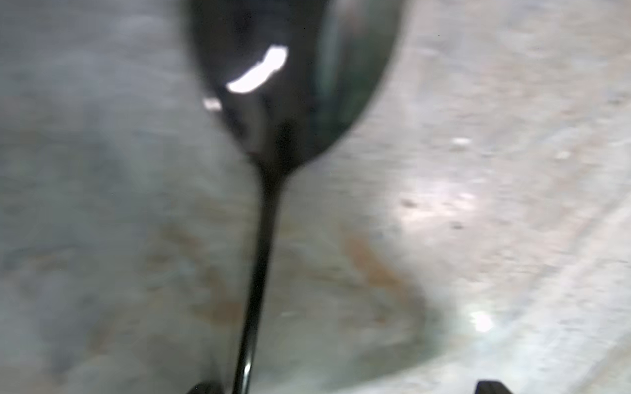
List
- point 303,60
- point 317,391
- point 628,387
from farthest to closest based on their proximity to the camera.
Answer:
point 628,387 > point 317,391 > point 303,60

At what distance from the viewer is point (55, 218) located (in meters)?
0.079

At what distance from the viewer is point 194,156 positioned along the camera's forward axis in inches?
3.08

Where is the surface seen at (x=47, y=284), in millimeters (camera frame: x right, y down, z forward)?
(-61, 19, 83)

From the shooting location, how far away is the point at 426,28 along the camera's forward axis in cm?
7.6

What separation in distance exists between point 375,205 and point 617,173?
77 mm

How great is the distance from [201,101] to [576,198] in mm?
107

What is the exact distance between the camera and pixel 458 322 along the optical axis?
4.03 inches

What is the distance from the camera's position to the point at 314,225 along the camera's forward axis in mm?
86

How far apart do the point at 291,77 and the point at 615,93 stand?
0.293 ft

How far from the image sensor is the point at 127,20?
0.228ft

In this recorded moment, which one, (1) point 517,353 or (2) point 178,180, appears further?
(1) point 517,353

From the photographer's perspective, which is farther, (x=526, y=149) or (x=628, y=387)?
(x=628, y=387)

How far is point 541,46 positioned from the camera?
0.080 meters

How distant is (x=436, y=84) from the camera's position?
79 millimetres

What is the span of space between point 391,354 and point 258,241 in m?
0.055

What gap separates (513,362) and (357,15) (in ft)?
0.386

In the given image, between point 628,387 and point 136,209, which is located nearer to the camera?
point 136,209

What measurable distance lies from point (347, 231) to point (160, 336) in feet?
0.180

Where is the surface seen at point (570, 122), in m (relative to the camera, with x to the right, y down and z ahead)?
(0.071, -0.019, 0.087)

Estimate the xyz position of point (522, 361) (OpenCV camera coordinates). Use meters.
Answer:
(0.075, 0.055, 0.111)

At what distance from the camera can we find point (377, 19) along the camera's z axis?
7.4 cm

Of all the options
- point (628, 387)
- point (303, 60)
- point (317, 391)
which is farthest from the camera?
point (628, 387)
